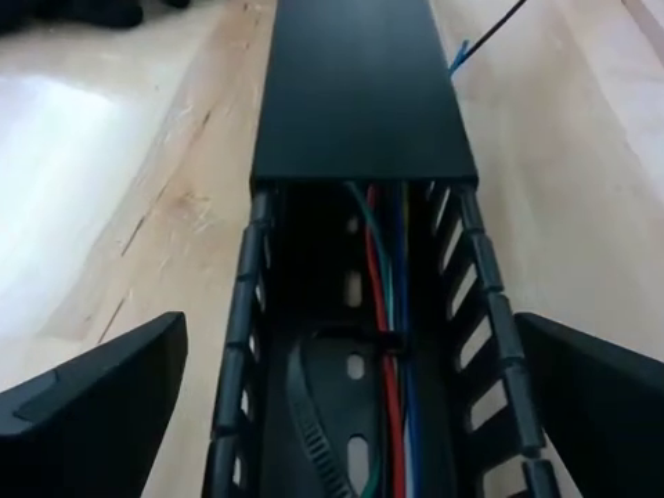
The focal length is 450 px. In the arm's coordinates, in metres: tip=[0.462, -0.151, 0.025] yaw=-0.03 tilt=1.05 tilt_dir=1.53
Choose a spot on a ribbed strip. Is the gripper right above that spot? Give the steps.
Ribbed strip: at (310, 414)
Where the gripper would land: (347, 361)
Offset right in the image ≈ -0.010 m
Offset up in the image ≈ -0.013 m
Image right, in the arm's axes = (cos(yaw), sin(yaw)) = (cos(-0.03), sin(-0.03)) = (1.000, -0.030)
Image up, in the arm's axes = (-sin(yaw), cos(yaw)) = (0.030, 1.000)
Move = offset right * image right + offset up * image up = -0.010 * (1.000, -0.030) + (-0.013) * (0.030, 1.000) = (-0.010, -0.013) m
Target = tip + move = (0.462, -0.151) + (-0.010, -0.013) = (0.452, -0.164) m
Distance to move = sqrt((-0.010)^2 + (-0.013)^2) = 0.016 m
Lined up (within 0.02 m)? 0.016 < 0.02, so yes
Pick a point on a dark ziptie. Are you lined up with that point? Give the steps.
Dark ziptie: at (370, 339)
Where the gripper would land: (347, 361)
Offset right in the image ≈ 0.006 m
Offset up in the image ≈ 0.005 m
Image right, in the arm's axes = (cos(yaw), sin(yaw)) = (cos(-0.03), sin(-0.03)) = (1.000, -0.030)
Image up, in the arm's axes = (-sin(yaw), cos(yaw)) = (0.030, 1.000)
Move = offset right * image right + offset up * image up = 0.006 * (1.000, -0.030) + 0.005 * (0.030, 1.000) = (0.006, 0.005) m
Target = tip + move = (0.462, -0.151) + (0.006, 0.005) = (0.468, -0.146) m
Distance to move = sqrt(0.006^2 + 0.005^2) = 0.008 m
Lined up (within 0.02 m)? 0.008 < 0.02, so yes
